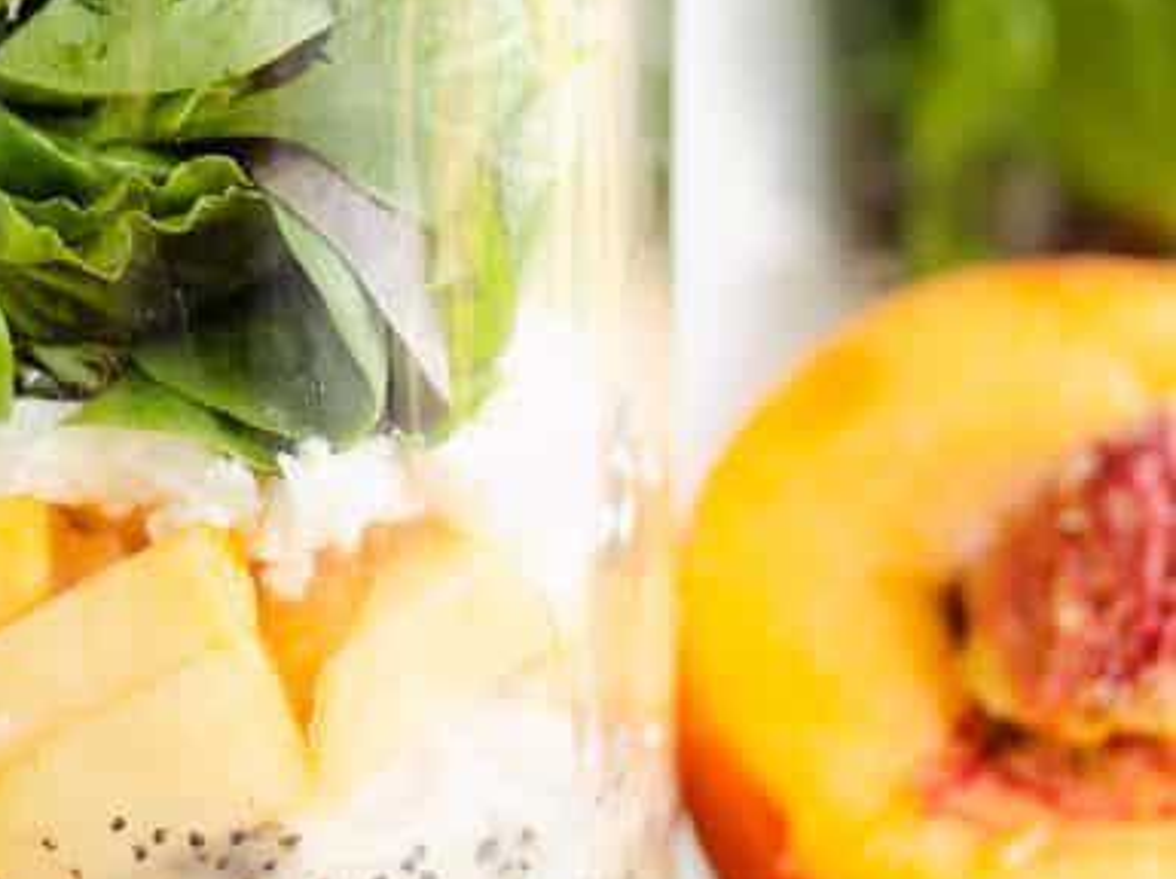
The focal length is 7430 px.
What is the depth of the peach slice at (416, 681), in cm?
54.6
